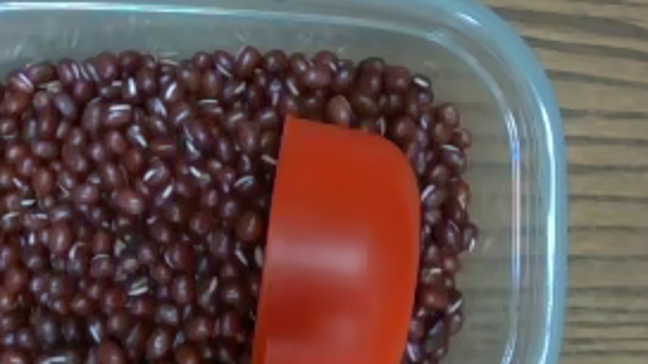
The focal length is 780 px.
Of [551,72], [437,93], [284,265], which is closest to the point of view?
[284,265]

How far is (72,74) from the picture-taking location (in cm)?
19.0

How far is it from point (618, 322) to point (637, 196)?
42mm

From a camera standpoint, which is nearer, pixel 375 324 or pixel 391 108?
pixel 375 324

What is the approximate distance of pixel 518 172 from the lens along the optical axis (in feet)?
0.60

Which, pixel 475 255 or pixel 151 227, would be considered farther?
pixel 475 255

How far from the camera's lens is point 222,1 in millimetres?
173

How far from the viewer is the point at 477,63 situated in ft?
0.60

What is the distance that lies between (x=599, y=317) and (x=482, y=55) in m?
0.12

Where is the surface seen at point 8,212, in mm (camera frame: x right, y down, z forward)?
(-77, 8, 184)

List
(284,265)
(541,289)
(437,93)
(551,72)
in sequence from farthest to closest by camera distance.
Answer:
(551,72) > (437,93) > (541,289) > (284,265)

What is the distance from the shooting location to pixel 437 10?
0.572 feet

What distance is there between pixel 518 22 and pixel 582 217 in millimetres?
67

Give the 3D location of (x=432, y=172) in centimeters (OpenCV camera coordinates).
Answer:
(2.7, -0.2, 19.8)

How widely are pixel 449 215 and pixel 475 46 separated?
44 millimetres

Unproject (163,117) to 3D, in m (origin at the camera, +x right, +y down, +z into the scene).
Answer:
(-0.039, -0.015, 0.190)

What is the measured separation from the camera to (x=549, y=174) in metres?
0.18

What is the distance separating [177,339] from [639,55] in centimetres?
18.2

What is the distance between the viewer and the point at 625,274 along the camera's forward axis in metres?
0.26

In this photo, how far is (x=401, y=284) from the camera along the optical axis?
0.14 meters

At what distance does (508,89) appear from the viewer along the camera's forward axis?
181 mm

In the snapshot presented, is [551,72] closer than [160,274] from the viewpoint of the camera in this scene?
No
